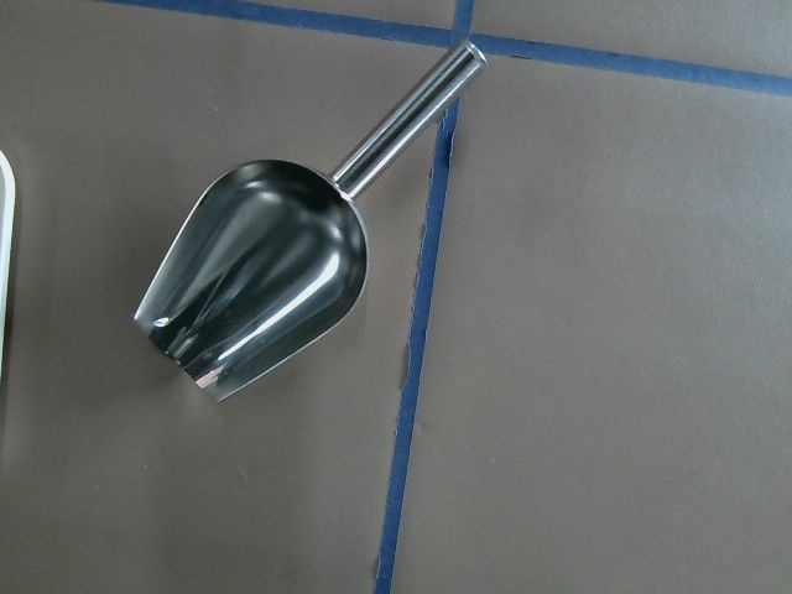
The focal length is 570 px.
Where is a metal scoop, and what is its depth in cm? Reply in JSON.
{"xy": [259, 285], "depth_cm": 32.2}
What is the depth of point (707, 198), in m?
0.35
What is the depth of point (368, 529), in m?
0.37
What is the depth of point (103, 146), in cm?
34.4
